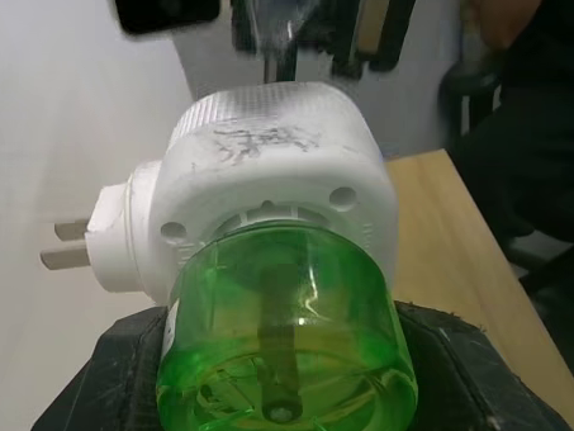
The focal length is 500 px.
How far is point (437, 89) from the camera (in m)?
0.960
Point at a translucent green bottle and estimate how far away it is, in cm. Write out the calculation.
Location: (285, 378)
Endpoints: (158, 382), (398, 322)
Apparent span = √((398 - 158)² + (382 - 322)²) = 247 px
True span ≈ 3.8 cm
Distance from the camera = focal length · true span / apparent span = 500 · 3.8 / 247 = 7.7 cm
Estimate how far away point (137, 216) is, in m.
0.104
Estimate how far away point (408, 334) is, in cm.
8.5
